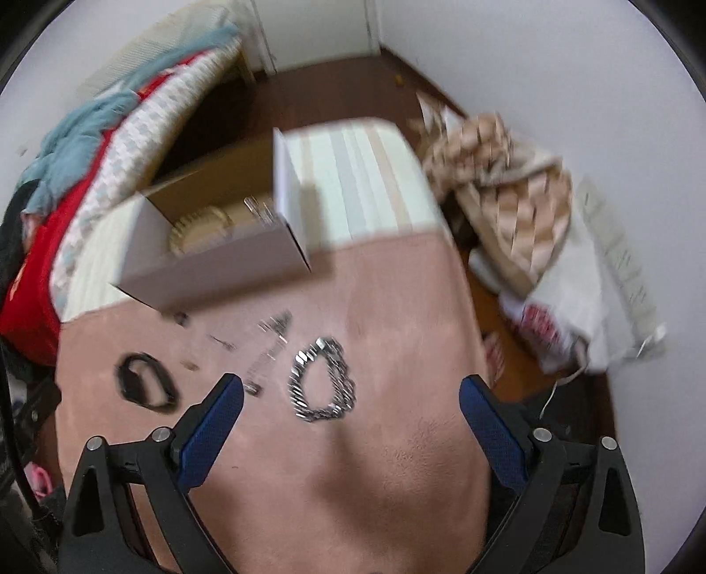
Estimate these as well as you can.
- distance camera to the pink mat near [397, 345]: 21 cm
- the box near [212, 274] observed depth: 21 cm
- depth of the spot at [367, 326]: 21 cm
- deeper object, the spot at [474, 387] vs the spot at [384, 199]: the spot at [384, 199]
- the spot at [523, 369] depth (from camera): 58 cm
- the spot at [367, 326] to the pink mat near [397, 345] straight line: 3 cm
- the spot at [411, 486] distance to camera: 16 cm
